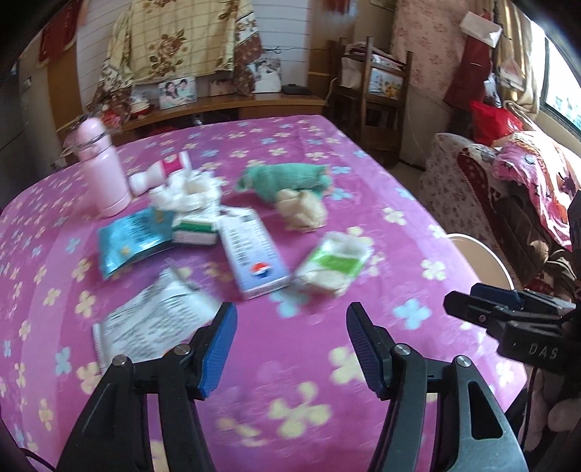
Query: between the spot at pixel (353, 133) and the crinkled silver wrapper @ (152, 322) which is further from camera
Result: the spot at pixel (353, 133)
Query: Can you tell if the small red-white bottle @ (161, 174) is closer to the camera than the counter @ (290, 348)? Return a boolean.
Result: false
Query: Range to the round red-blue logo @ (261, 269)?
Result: 21 cm
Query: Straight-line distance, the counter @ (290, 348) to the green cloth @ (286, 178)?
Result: 20 cm
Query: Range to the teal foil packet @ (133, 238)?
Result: 20 cm
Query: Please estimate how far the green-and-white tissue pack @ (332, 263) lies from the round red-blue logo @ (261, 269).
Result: 7 cm
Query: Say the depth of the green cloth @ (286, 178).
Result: 27 cm
